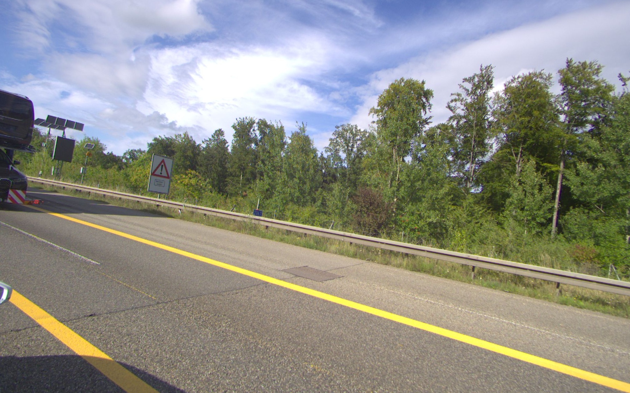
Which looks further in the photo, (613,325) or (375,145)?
(375,145)

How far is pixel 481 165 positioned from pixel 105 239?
54.5 meters

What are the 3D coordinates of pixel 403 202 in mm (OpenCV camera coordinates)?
(6122, -208, 22664)

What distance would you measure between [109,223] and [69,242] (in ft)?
13.8

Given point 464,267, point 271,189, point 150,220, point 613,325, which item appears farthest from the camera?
point 271,189

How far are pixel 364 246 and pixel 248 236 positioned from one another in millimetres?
4432

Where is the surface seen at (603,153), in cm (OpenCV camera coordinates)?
(1406, -244, 1588)

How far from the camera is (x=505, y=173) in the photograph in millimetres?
50150

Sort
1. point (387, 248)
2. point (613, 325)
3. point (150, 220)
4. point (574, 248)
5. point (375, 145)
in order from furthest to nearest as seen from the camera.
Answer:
point (375, 145), point (574, 248), point (150, 220), point (387, 248), point (613, 325)

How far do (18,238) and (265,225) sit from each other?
26.6 feet

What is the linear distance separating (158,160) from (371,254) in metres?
13.2

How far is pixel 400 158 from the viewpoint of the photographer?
21587 mm

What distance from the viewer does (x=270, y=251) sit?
971cm

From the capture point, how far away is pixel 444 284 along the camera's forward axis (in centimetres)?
801

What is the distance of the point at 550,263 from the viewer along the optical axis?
968cm

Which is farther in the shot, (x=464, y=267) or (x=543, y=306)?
(x=464, y=267)

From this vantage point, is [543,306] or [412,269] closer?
[543,306]

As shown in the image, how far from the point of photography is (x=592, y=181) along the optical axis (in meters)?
16.1

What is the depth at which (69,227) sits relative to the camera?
913 cm

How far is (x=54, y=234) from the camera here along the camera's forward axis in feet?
25.5

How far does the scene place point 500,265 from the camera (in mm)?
8886

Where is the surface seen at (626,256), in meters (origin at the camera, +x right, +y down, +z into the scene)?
(14.31, 2.26, 14.92)

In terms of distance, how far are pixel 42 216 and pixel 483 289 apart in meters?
13.3
